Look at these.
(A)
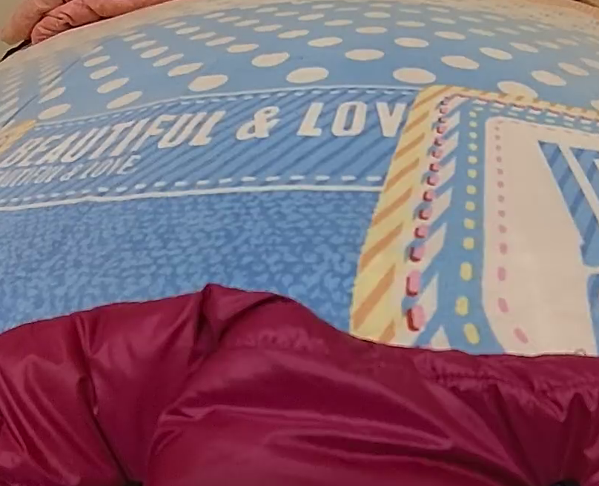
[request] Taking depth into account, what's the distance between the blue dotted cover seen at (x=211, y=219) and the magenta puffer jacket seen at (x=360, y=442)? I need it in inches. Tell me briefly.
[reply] Roughly 4.8 inches in a straight line.
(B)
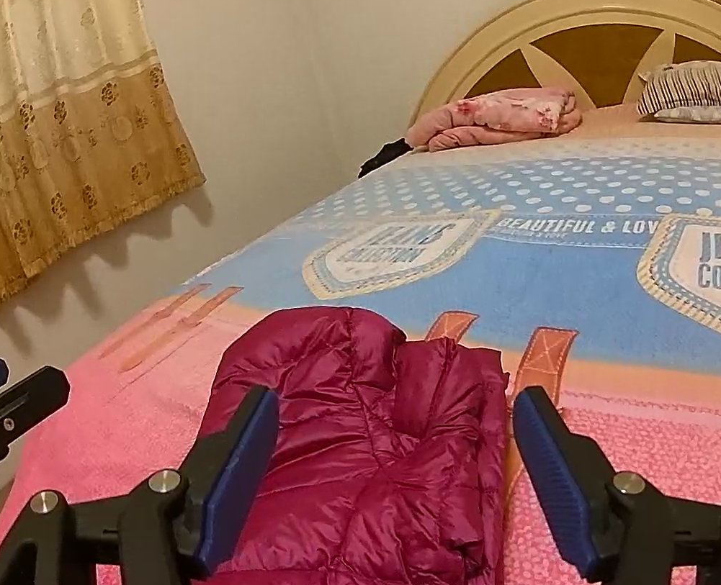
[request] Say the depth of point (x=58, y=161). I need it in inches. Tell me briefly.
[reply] That's 52.0 inches.
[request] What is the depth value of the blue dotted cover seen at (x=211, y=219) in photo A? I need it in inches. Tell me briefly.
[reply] It's roughly 7.2 inches from the lens.
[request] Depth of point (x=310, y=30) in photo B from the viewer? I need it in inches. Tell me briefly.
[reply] Approximately 78.4 inches.
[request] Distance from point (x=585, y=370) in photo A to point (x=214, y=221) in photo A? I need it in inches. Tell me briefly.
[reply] Estimated: 5.6 inches.
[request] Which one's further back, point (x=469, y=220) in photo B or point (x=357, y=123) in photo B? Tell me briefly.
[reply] The farther one is point (x=357, y=123) in photo B.
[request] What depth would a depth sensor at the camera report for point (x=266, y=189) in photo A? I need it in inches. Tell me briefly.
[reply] About 7.7 inches.
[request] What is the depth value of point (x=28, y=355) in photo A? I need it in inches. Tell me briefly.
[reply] 3.6 inches.
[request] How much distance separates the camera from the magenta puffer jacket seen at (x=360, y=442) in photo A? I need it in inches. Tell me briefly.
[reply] Estimated at 3.2 inches.
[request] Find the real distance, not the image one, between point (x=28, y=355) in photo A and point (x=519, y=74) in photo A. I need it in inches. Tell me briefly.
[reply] They're about 14.0 inches apart.
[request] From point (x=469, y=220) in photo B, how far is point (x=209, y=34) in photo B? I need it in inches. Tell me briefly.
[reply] That's roughly 72.0 inches.
